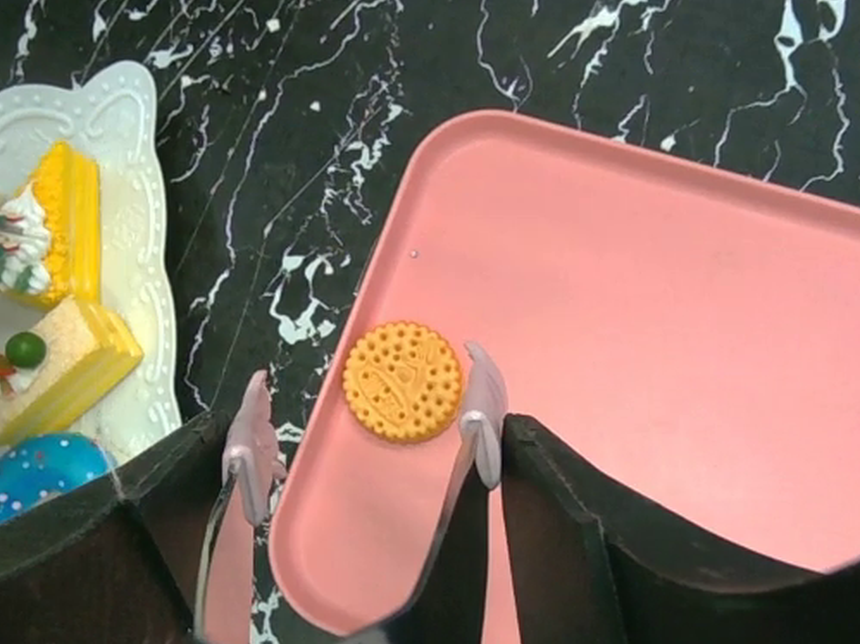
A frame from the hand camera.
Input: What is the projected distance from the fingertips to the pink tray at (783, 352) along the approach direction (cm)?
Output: Close to 10 centimetres.
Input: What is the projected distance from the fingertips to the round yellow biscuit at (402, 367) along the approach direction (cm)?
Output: Close to 10 centimetres.
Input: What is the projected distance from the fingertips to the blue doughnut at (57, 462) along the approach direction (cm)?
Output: Close to 7 centimetres.
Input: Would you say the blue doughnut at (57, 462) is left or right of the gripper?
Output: It's left for the blue doughnut at (57, 462).
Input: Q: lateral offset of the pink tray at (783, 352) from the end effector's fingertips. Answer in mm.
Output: Just about 156 millimetres right.
